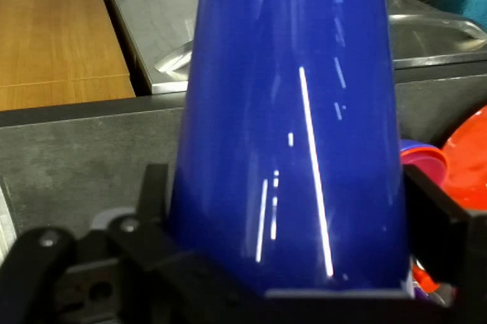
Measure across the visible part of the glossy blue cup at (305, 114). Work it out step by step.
Physical size ≈ 6.4 cm
Edges: (184, 113), (396, 116)
Size in the image = √((396 − 184)² + (116 − 113)²) = 212 px
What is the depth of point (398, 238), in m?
0.127
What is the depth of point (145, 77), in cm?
62.0
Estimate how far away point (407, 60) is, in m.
0.640
